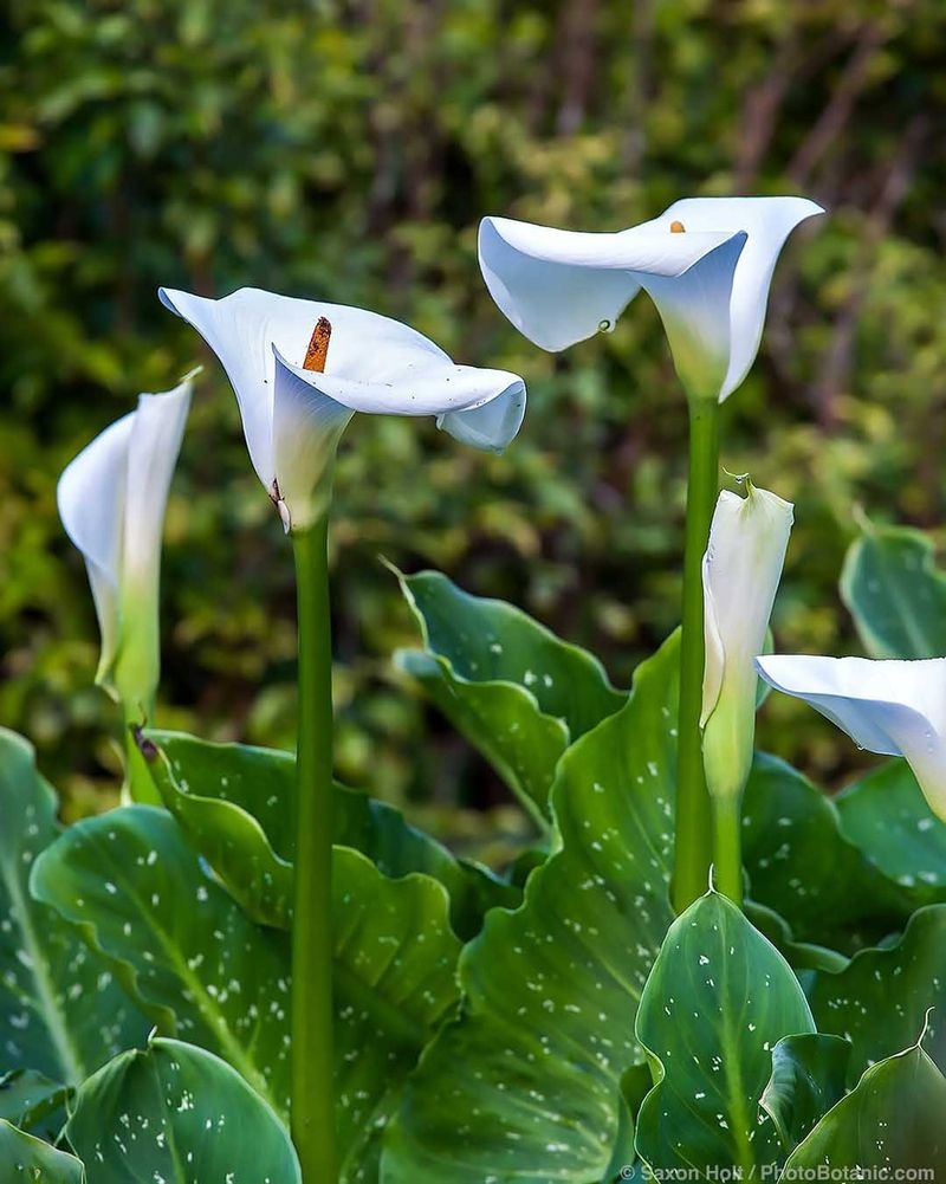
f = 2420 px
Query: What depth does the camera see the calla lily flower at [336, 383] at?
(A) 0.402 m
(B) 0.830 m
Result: (B) 0.830 m
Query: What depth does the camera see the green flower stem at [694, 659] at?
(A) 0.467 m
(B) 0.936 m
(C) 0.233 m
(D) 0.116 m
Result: (B) 0.936 m
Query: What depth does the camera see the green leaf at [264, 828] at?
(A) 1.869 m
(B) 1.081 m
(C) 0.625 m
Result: (B) 1.081 m
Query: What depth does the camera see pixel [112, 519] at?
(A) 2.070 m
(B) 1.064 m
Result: (B) 1.064 m
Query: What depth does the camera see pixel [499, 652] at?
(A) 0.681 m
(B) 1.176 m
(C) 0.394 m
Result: (B) 1.176 m
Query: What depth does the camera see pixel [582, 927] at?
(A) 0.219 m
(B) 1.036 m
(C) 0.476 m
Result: (B) 1.036 m
